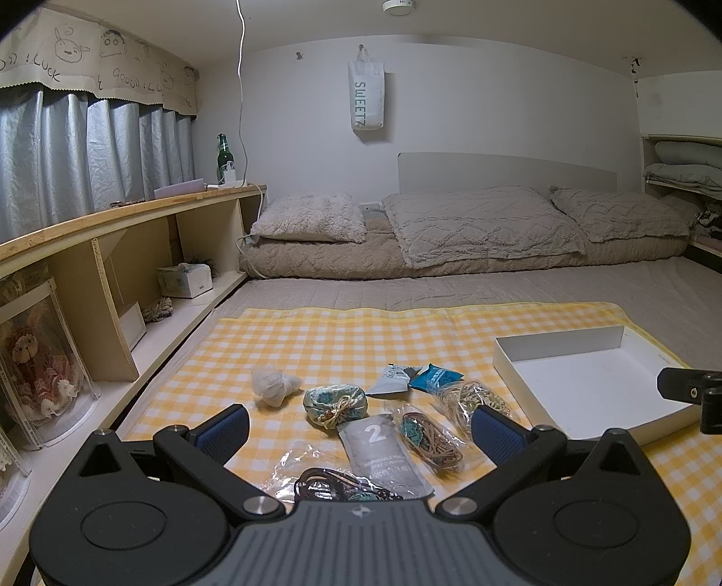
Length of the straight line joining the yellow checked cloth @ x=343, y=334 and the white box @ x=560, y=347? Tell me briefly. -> 44cm
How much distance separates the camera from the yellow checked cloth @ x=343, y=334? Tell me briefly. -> 71cm from the camera.
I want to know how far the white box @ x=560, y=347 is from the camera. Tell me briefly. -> The camera is 55cm from the white box @ x=560, y=347.
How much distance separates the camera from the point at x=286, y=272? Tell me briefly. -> 108cm from the camera.
